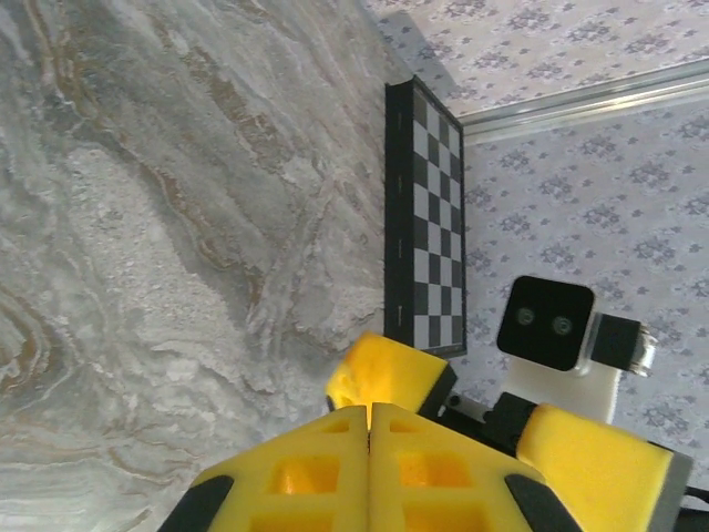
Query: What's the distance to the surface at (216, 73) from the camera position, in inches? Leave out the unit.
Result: 12.9
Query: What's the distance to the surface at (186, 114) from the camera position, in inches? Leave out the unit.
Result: 12.0
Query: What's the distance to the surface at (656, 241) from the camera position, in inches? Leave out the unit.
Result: 24.4
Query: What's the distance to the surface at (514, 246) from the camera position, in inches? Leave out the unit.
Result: 28.5
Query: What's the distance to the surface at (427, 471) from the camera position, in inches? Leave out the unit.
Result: 2.8
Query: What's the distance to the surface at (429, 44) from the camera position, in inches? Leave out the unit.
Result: 24.3
